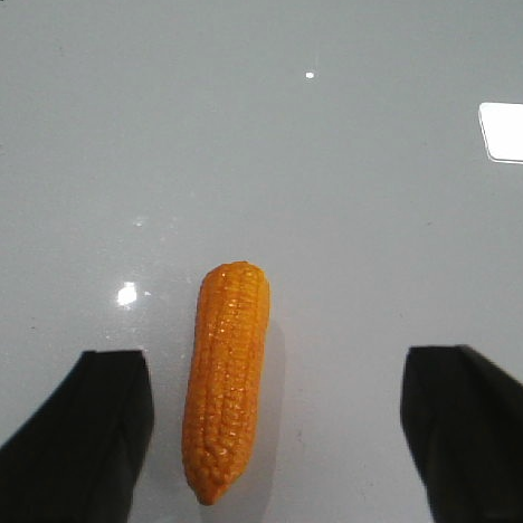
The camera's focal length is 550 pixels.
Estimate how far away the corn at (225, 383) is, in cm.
30.3
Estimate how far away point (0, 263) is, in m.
0.39
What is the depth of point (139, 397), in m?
0.10
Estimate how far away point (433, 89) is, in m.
0.51
